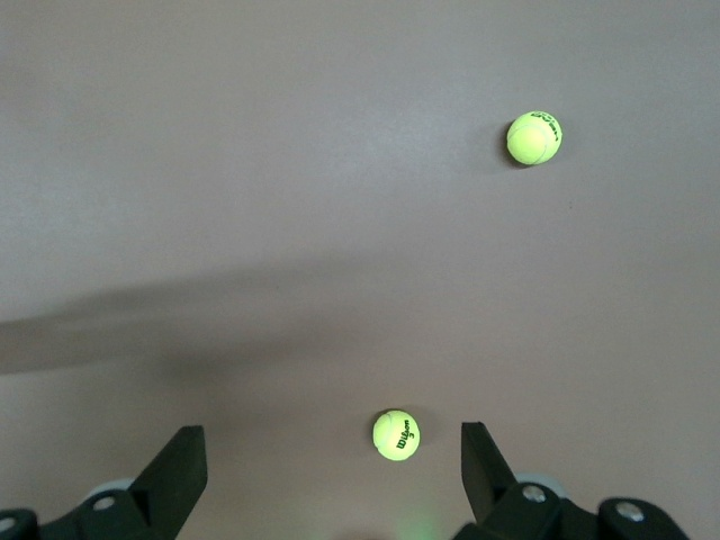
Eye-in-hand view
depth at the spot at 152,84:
23 in
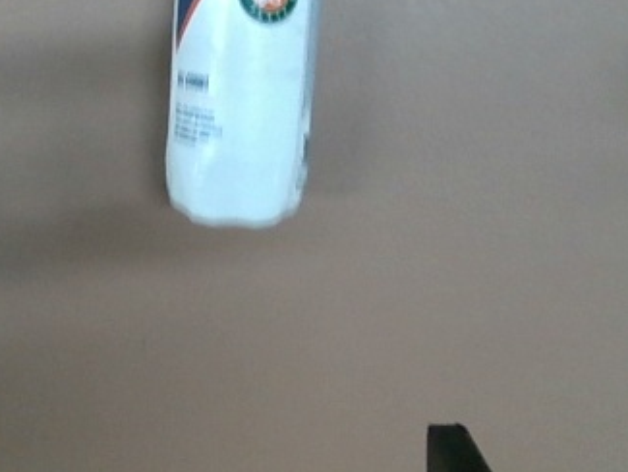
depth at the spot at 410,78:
17 in
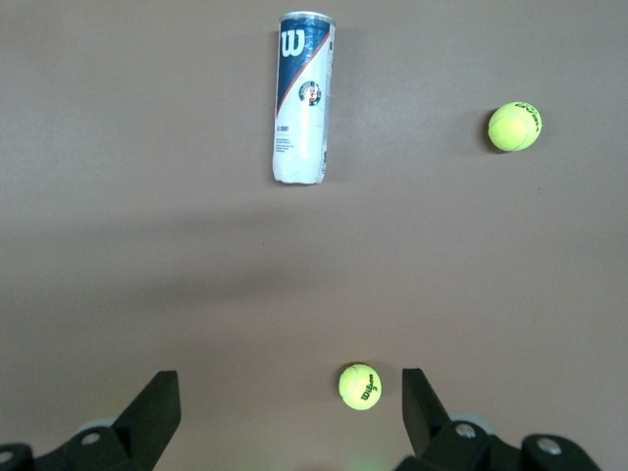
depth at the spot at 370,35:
21 in
